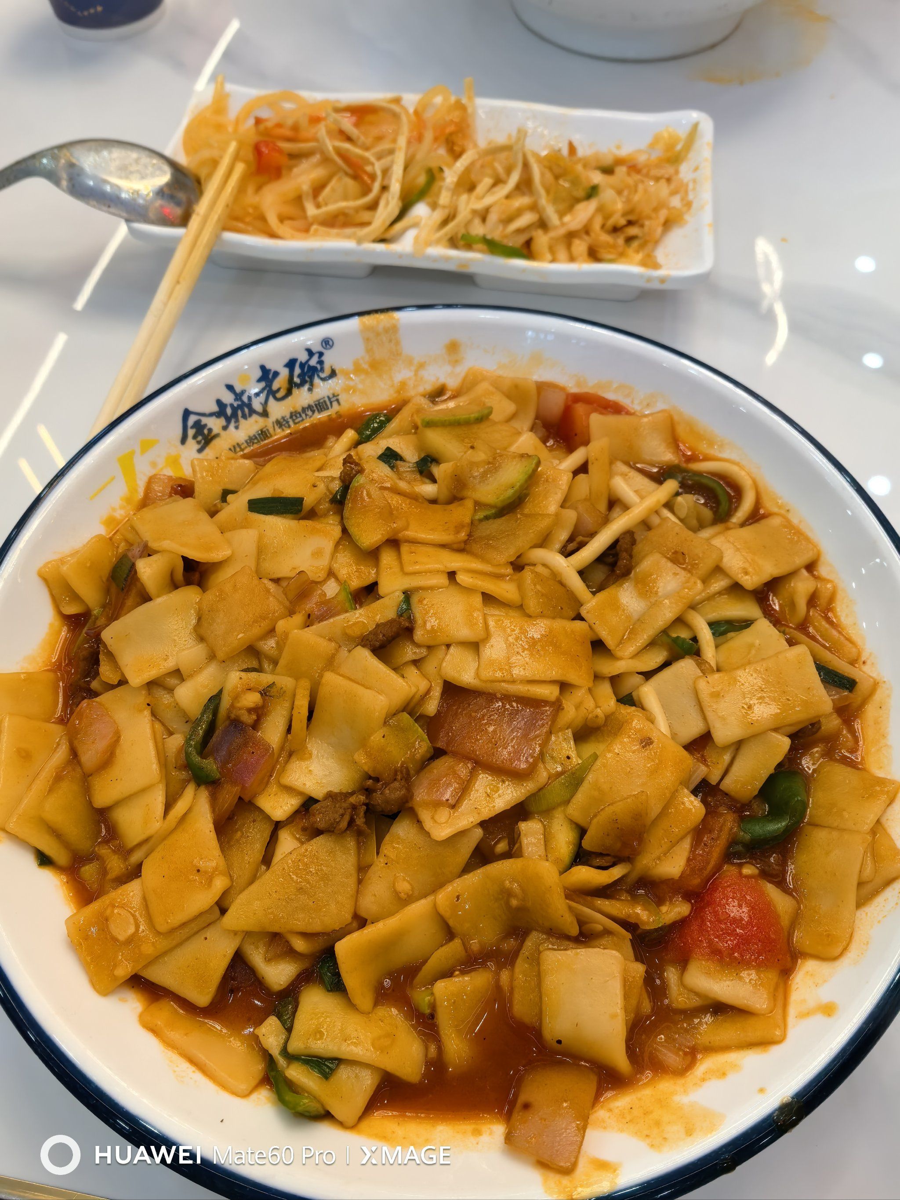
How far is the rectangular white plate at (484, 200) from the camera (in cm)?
37.0
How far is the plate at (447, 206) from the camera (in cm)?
37.0
